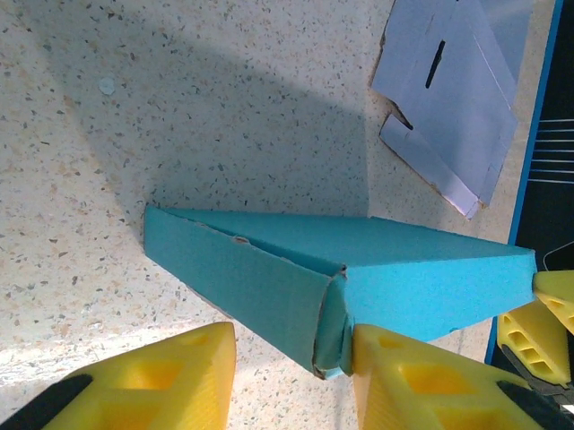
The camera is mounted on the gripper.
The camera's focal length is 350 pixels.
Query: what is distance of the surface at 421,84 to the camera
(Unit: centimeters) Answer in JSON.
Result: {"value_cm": 31.8}
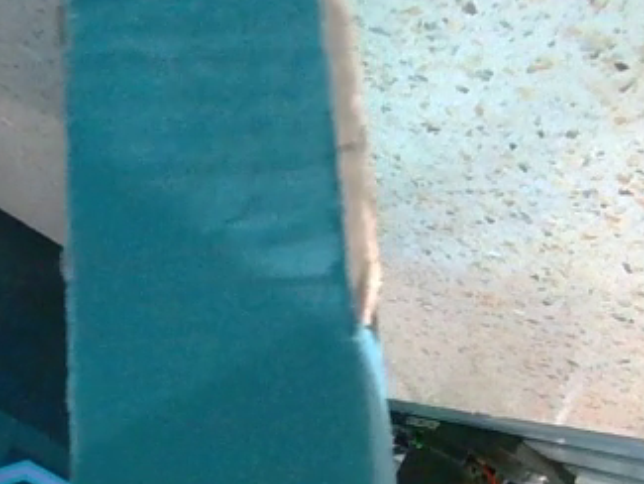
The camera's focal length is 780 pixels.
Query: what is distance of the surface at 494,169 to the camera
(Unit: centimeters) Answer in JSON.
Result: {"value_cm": 19.1}
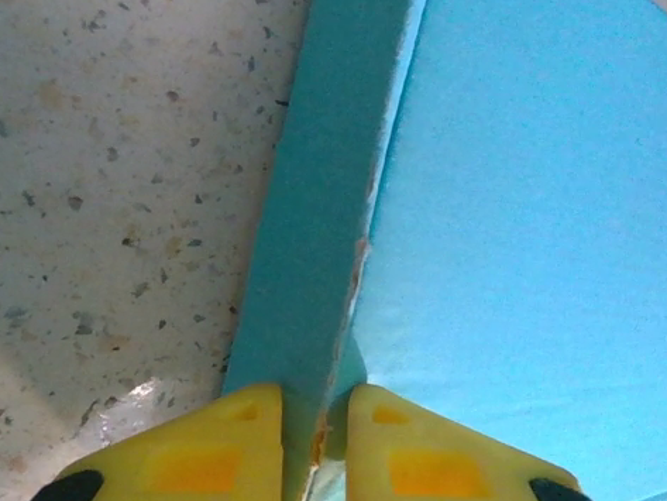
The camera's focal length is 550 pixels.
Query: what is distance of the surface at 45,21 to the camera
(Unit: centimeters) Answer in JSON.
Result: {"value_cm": 7.5}
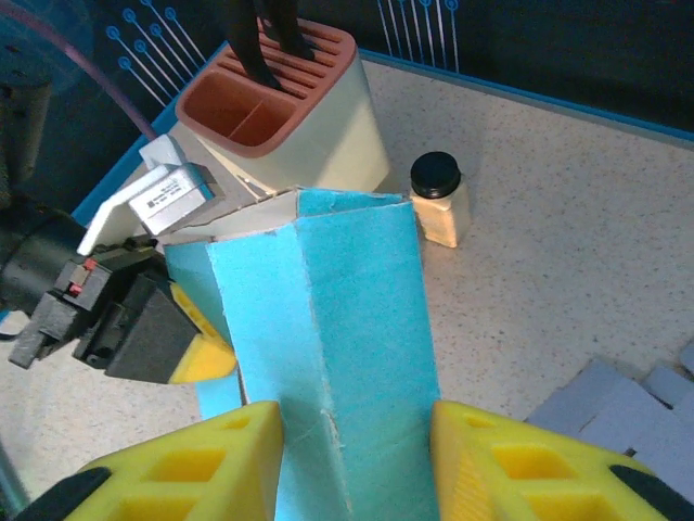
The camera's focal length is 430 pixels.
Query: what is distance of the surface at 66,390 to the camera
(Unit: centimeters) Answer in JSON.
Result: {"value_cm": 53.4}
